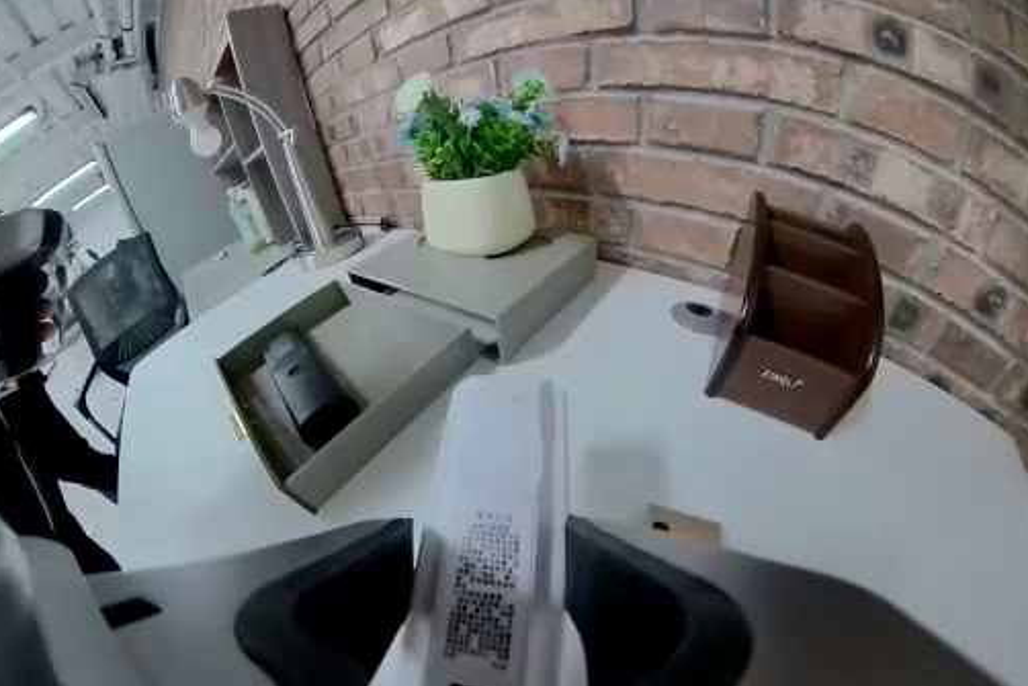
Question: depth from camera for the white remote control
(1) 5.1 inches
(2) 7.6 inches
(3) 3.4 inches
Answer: 3

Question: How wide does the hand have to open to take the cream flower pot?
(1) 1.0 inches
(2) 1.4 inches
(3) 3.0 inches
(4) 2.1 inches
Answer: 3

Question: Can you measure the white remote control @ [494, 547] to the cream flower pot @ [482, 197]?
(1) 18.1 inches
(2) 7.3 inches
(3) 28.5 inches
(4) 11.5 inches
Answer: 4

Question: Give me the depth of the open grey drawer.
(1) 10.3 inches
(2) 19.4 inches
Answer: 1

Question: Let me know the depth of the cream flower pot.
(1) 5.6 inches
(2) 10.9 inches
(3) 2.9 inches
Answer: 2

